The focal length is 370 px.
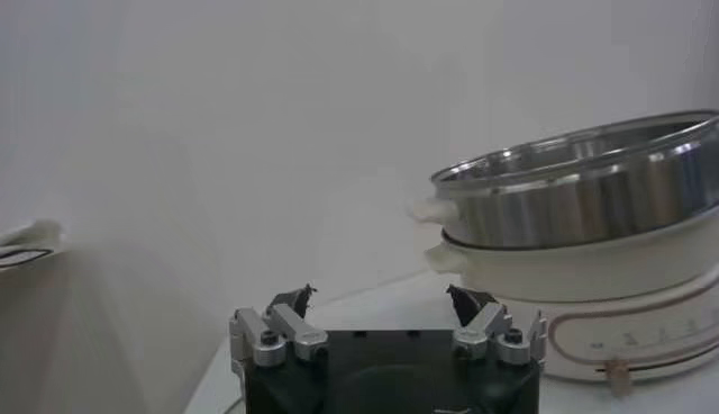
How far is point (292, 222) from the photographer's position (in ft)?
2.326

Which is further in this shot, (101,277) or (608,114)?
(608,114)

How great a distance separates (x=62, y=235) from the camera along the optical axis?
25.16 inches

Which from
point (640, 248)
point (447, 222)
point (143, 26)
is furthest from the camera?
point (143, 26)

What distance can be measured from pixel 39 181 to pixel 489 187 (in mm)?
723

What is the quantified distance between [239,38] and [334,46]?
165 millimetres

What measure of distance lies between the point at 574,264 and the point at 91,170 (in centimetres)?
73.4

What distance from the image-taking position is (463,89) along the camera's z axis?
72.4 cm

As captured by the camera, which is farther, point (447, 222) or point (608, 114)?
point (608, 114)

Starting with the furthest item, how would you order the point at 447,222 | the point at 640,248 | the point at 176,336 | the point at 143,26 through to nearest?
1. the point at 176,336
2. the point at 143,26
3. the point at 447,222
4. the point at 640,248

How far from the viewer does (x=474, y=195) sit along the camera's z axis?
363 mm

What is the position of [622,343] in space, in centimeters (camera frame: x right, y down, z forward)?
(22.8, 11.8, 31.9)

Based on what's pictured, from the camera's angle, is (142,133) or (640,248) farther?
(142,133)

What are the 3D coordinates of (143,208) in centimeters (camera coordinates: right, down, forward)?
(-39.1, 0.0, 65.9)

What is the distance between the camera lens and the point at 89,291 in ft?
2.184

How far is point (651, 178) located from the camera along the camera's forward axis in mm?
292

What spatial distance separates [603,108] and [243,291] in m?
0.831

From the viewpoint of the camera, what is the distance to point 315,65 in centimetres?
67.1

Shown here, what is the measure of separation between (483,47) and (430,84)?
0.129 metres

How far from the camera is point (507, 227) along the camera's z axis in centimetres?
34.5

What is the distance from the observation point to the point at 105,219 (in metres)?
0.650

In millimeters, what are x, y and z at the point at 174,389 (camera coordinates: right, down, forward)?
(-368, 356, 722)

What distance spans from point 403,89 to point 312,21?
20.4cm
